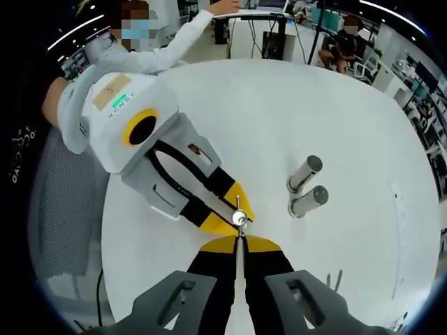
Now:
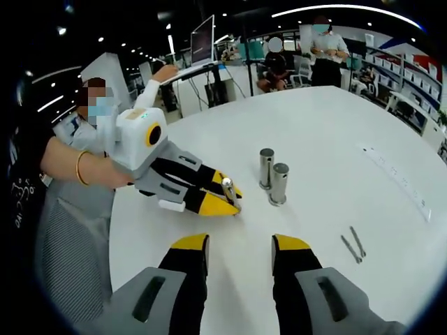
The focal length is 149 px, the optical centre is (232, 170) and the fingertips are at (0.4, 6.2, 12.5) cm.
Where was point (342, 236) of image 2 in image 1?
[329, 275]
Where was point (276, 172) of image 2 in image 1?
[314, 196]
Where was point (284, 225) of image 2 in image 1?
[288, 241]
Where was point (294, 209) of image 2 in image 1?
[307, 228]
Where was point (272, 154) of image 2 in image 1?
[318, 169]
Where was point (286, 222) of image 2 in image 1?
[292, 237]
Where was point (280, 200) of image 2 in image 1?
[298, 214]
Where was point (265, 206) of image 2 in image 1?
[281, 211]
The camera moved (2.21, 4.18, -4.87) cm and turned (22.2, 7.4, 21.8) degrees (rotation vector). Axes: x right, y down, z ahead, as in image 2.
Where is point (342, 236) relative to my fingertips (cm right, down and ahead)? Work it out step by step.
Same point in image 1: (329, 275)
Lens distortion: too large to triangulate
Estimated depth: about 14.6 cm
Right of the camera: about 15.0 cm
Down from the camera: about 9.0 cm
From the fingertips = (right, down, depth) - fingertips = (15.0, 9.0, 14.6) - (0.4, 6.2, 12.5) = (14.6, 2.8, 2.1) cm
Is that point where the fingertips would close? no
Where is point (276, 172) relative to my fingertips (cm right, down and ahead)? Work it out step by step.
Same point in image 1: (314, 196)
Lens distortion: noticeable, but triangulation still works here
Without the rotation = (314, 196) rotated by (-22.2, -7.4, -21.8) degrees = (313, 225)
Disparity in y = 225 - 172 = 53 px
Pixels from centre = 225 - 170 = 55 px
Depth = (focal length * move down - pixels from centre * move ahead) / disparity = (149 * 4.18 - 55 * (-4.87)) / 53 = (622.82 - (-267.85)) / 53 = 890.67 / 53 = 16.8 cm
Right of the camera = (x - centre x) * depth / focal length = (276 - 232) * 16.8 / 149 = 5.0 cm
Down from the camera = (y - centre y) * depth / focal length = (172 - 170) * 16.8 / 149 = 0.2 cm
From the fingertips = (right, down, depth) - fingertips = (5.0, 0.2, 16.8) - (0.4, 6.2, 12.5) = (4.6, -6.0, 4.3) cm
Is that point where the fingertips would close? no
